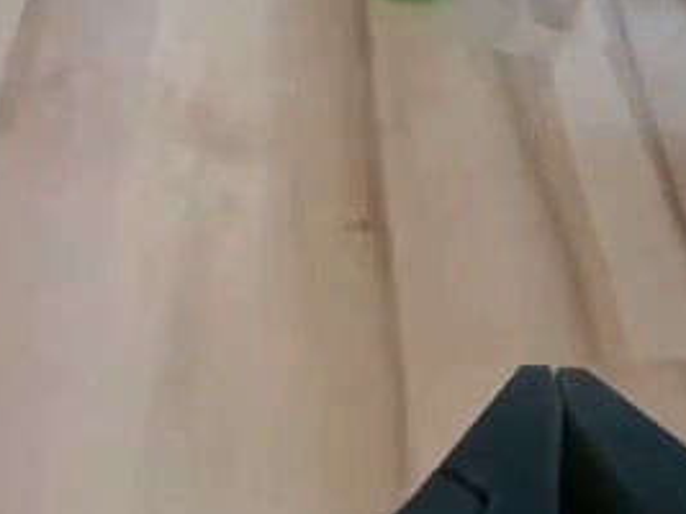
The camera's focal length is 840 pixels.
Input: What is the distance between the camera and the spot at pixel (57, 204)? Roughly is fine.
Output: Roughly 29 centimeters.
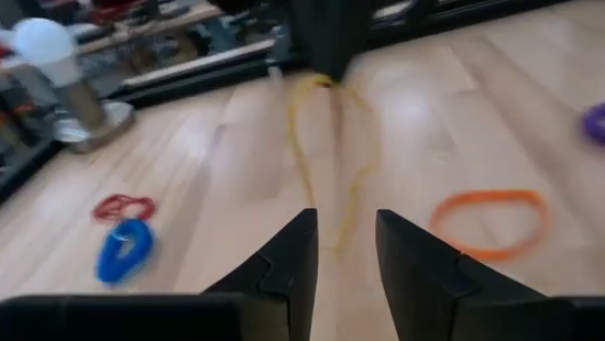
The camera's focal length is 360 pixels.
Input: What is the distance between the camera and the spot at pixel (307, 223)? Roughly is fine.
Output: Roughly 9 centimeters.
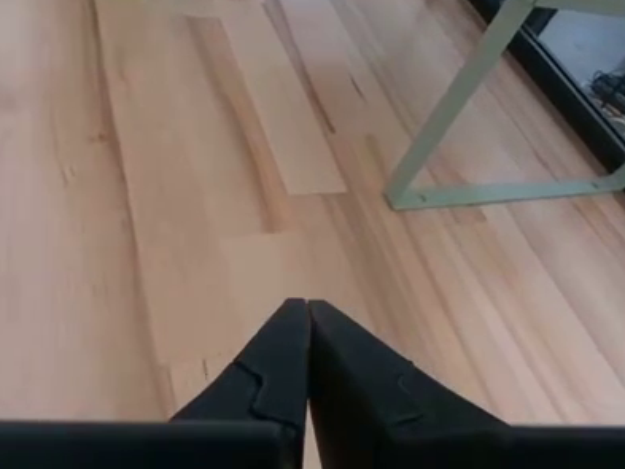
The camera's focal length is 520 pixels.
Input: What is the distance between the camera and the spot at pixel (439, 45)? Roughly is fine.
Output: Roughly 49 centimeters.
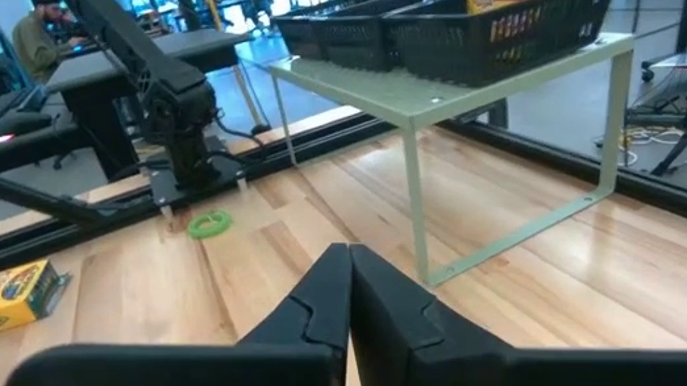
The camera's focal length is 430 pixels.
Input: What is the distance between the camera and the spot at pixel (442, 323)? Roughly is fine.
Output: Roughly 7 centimeters.
